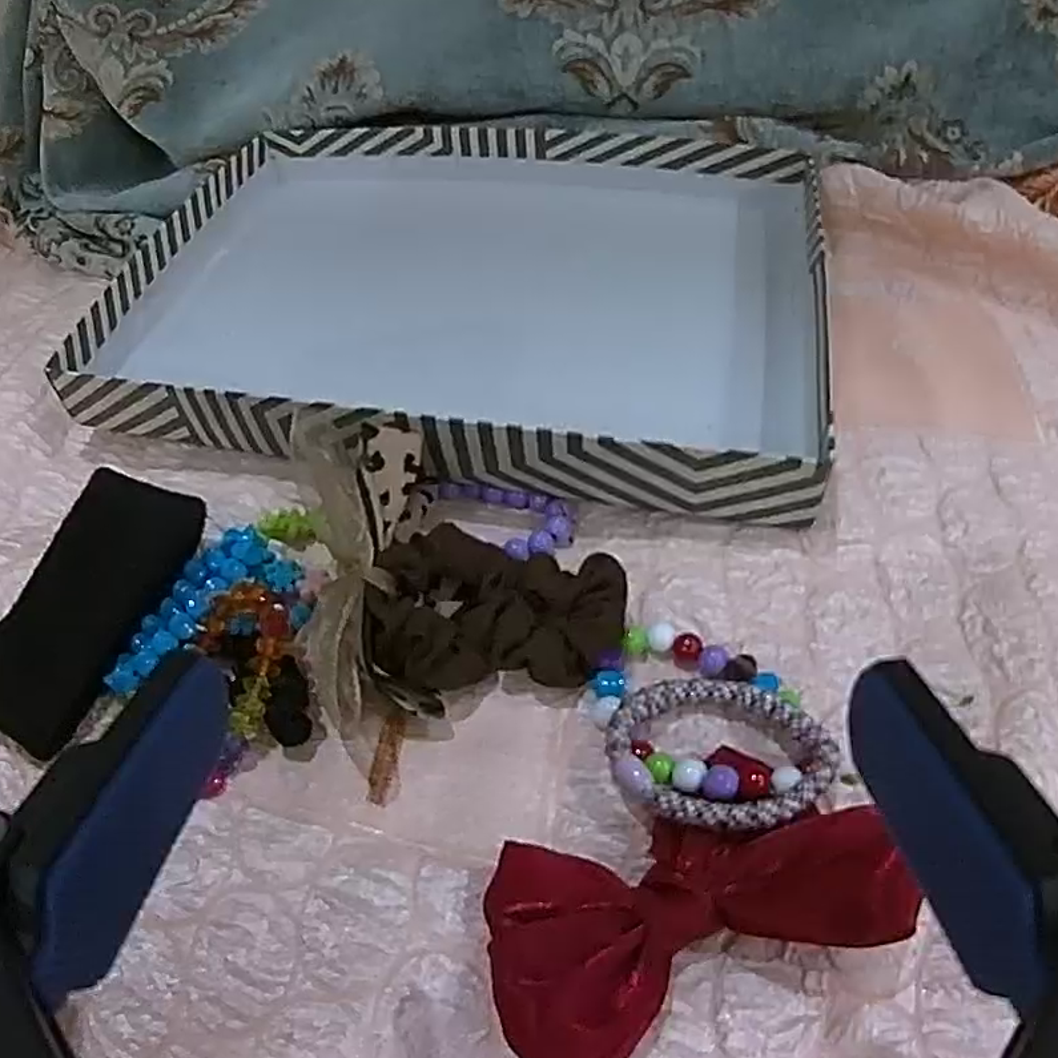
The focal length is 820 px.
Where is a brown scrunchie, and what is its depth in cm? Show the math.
Location: (532, 616)
Edge pixels: (366, 620), (624, 620)
Size in pixels = 624 − 366 = 258 px
Real size ≈ 7.6 cm
Depth = focal length × real size / size in pixels = 820 × 7.6 / 258 = 24.2 cm
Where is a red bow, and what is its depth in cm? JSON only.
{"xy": [583, 946], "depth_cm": 16.2}
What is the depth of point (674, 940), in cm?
16.2
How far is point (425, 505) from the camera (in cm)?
28.2
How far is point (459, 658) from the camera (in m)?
0.236
